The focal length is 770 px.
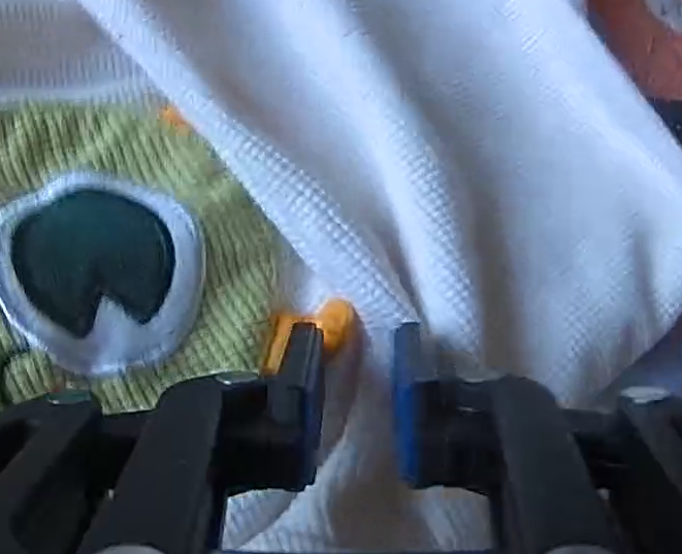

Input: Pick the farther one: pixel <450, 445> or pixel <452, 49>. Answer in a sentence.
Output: Of pixel <450, 445> and pixel <452, 49>, the more remote from the camera is pixel <452, 49>.
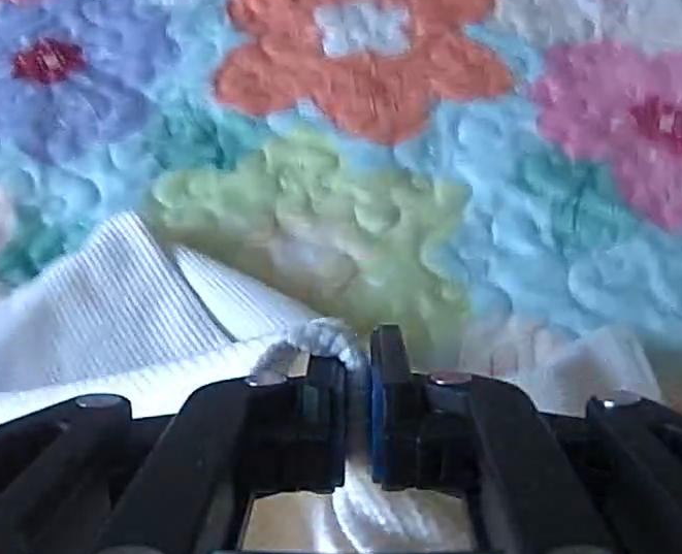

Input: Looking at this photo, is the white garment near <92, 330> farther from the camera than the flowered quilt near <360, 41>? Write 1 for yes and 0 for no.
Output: 0
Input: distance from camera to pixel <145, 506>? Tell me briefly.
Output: The distance between the lens and pixel <145, 506> is 7.4cm.
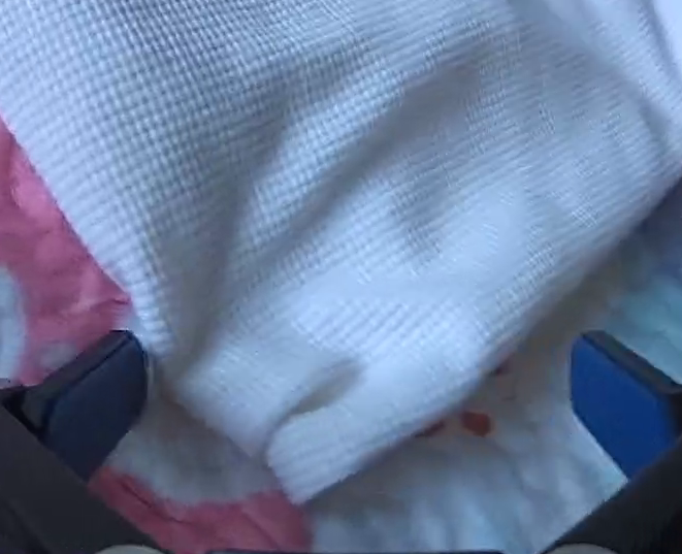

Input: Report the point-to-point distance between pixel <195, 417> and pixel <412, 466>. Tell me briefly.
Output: The Euclidean distance from pixel <195, 417> to pixel <412, 466> measures 5.4cm.
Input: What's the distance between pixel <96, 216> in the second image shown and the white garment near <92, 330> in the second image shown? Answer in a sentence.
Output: Pixel <96, 216> in the second image shown and the white garment near <92, 330> in the second image shown are 7.7cm apart.
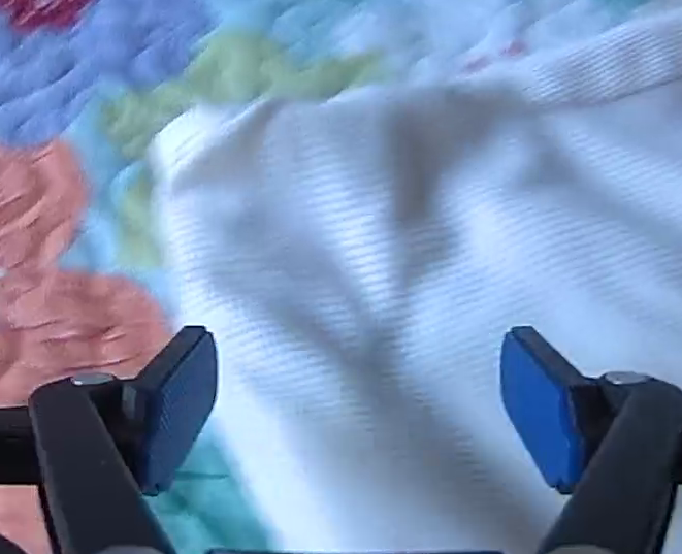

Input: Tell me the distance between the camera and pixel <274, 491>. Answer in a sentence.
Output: Seen from the camera, pixel <274, 491> lies at a depth of 18.4cm.
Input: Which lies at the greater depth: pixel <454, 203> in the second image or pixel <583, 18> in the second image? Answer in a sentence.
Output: As for pixel <454, 203> in the second image and pixel <583, 18> in the second image, the farther away is pixel <583, 18> in the second image.
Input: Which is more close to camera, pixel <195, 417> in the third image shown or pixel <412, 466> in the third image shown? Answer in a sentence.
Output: Out of pixel <195, 417> in the third image shown and pixel <412, 466> in the third image shown, closest to the camera is pixel <195, 417> in the third image shown.
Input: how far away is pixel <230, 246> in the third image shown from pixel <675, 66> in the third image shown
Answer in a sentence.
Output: Between pixel <675, 66> in the third image shown and pixel <230, 246> in the third image shown, the distance is 20.4cm.
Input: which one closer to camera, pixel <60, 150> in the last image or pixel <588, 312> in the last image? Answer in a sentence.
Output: Of pixel <60, 150> in the last image and pixel <588, 312> in the last image, the lower depth value goes to pixel <588, 312> in the last image.
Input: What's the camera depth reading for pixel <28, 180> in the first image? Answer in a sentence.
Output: The z-distance from the camera to pixel <28, 180> in the first image is 16.4cm.
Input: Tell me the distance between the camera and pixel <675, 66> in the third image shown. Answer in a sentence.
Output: The distance from the camera to pixel <675, 66> in the third image shown is 27.2cm.
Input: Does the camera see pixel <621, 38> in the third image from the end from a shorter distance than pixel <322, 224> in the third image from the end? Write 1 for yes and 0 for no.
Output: 0
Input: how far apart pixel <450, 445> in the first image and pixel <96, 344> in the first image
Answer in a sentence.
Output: The distance from pixel <450, 445> in the first image to pixel <96, 344> in the first image is 8.4cm.
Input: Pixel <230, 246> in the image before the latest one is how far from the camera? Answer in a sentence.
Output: Pixel <230, 246> in the image before the latest one has a depth from the camera of 15.8cm.
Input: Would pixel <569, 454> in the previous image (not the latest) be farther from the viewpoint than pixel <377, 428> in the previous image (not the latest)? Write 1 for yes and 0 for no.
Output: 1
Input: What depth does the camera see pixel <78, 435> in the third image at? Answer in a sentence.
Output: The distance between the camera and pixel <78, 435> in the third image comes out to 10.8cm.
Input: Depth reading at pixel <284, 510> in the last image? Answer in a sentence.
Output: Measured from the camera, pixel <284, 510> in the last image is 18.1cm away.
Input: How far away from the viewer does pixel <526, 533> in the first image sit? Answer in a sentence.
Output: The estimated depth of pixel <526, 533> in the first image from the camera is 6.7cm.
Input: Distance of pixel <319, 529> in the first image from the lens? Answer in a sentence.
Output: Seen from the camera, pixel <319, 529> in the first image lies at a depth of 14.7cm.
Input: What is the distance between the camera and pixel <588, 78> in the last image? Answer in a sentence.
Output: The distance between the camera and pixel <588, 78> in the last image comes out to 26.8cm.
